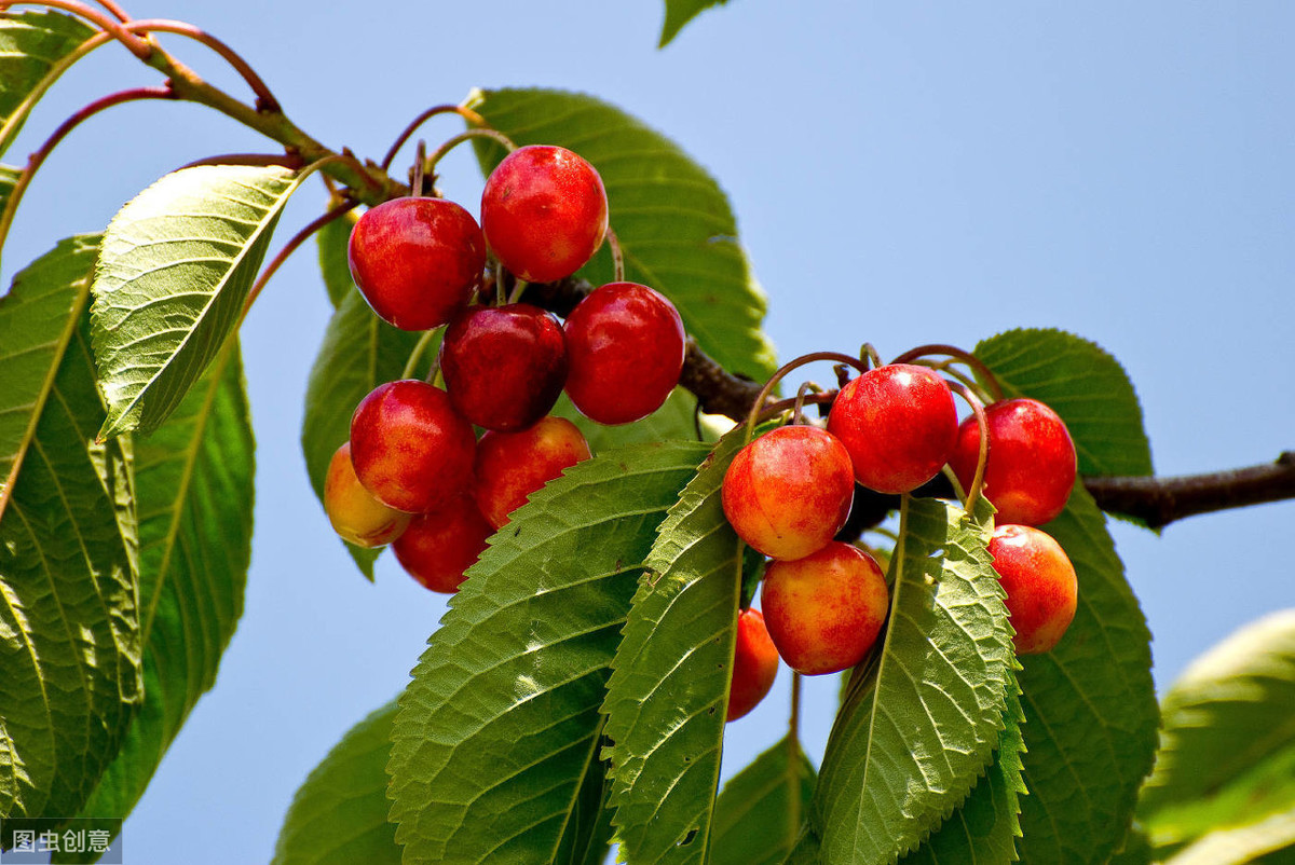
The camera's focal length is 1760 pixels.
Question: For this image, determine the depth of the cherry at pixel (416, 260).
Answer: 0.283 m

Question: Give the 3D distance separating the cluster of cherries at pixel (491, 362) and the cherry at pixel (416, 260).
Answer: 0.021 m

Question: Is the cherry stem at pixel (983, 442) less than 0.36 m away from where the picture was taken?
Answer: yes

